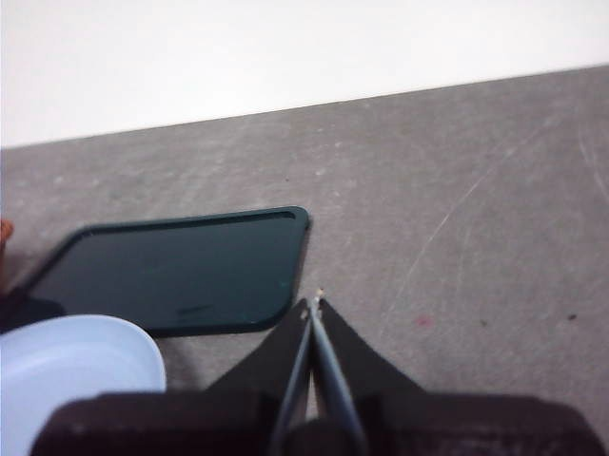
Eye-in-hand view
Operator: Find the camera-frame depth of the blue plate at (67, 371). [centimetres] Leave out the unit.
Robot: 30.5
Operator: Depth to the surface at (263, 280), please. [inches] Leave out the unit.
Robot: 13.6
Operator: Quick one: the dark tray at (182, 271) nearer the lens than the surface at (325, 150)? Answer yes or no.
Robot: yes
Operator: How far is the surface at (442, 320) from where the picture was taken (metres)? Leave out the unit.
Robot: 0.286
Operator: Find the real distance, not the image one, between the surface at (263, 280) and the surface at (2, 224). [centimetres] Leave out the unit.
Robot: 24.3
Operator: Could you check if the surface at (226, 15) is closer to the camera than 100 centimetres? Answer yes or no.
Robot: yes
